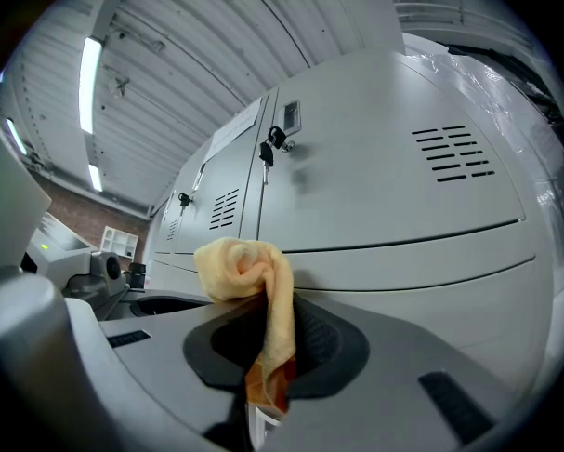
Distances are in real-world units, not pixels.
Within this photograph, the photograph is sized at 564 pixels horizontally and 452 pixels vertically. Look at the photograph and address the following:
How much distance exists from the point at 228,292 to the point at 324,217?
0.316 ft

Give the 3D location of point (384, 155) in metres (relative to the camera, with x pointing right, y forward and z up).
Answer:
(0.092, 0.103, 0.063)

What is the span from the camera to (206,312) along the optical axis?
0.209ft

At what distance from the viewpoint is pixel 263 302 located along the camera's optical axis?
0.096 m

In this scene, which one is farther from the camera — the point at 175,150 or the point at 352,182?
the point at 175,150

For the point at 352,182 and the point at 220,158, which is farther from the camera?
the point at 220,158

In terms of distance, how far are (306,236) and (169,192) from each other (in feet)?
11.819

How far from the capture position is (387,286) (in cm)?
7.8

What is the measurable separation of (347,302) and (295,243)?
65mm

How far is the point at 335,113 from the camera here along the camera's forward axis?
0.489 ft

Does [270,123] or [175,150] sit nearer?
[270,123]

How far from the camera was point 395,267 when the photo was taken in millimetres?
79

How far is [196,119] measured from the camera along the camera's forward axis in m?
1.282

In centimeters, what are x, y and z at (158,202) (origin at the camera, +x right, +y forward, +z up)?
(-353.8, 320.4, 67.1)

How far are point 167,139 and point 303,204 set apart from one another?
2434 millimetres

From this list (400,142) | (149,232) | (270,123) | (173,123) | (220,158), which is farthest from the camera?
(149,232)

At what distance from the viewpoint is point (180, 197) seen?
305 mm

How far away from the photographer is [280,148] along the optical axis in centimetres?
18.5

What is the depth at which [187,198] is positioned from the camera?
1.016 ft

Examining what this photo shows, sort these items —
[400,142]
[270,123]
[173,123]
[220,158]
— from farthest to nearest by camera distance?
[173,123]
[220,158]
[270,123]
[400,142]

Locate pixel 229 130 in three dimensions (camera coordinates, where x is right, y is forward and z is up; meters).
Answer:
(-0.150, 0.347, 0.278)

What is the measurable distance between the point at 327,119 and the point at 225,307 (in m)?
0.225

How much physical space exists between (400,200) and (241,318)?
0.135m
